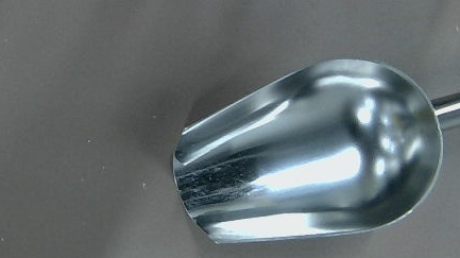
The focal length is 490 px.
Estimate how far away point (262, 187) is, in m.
0.285
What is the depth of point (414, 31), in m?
0.307
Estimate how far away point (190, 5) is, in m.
0.307
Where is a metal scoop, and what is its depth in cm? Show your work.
Location: (308, 154)
Edges: (173, 161), (442, 138)
Size in pixels = √((442 - 173)² + (161 - 138)²) = 270 px
True size ≈ 14.9 cm
Distance = focal length · true size / size in pixels = 490 · 14.9 / 270 = 27.0 cm
